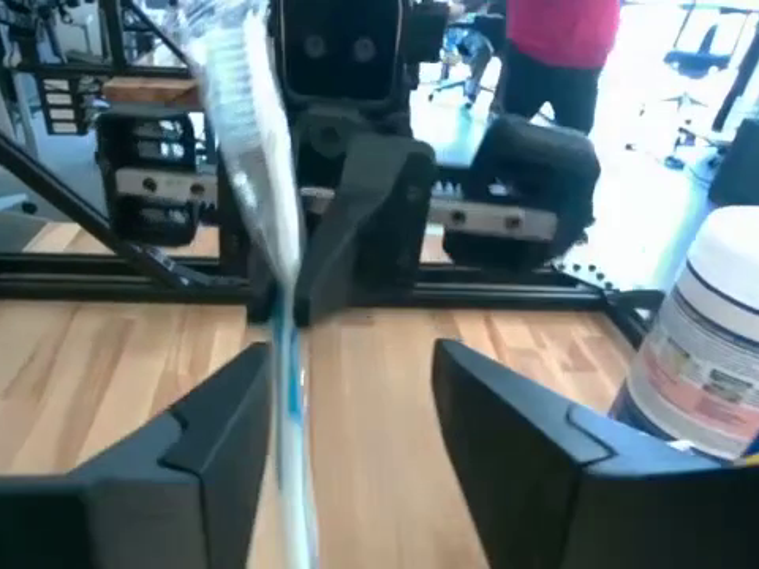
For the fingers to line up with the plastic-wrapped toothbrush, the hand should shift 2 centimeters left.
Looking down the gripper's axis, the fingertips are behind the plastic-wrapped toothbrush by 3 centimeters.
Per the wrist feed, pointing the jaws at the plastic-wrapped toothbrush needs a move up.
